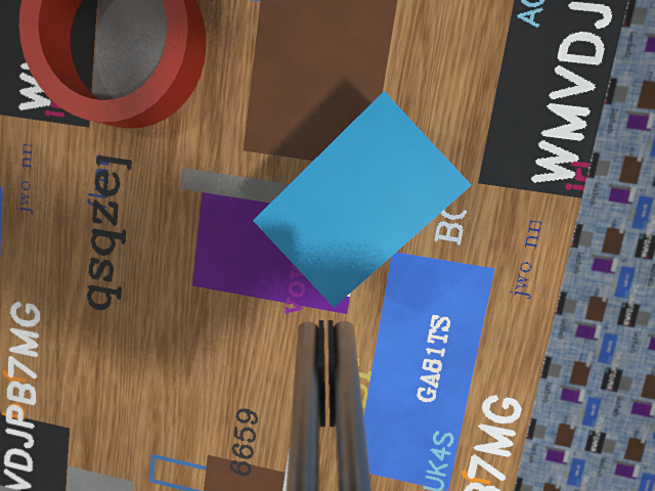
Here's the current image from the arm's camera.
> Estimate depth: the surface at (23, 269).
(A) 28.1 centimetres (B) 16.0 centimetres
A
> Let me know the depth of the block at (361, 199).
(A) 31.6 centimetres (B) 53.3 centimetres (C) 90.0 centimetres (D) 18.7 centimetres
D
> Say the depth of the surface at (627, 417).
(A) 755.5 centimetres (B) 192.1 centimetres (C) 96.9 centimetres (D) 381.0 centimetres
C
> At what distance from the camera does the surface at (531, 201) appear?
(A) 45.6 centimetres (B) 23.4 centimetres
B
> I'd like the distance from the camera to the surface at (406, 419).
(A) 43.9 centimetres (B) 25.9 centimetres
B
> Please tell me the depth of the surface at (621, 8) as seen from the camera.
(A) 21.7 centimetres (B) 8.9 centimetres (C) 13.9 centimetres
A
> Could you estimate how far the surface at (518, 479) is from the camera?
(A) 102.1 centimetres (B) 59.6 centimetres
A
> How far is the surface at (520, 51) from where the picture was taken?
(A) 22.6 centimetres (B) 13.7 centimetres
A
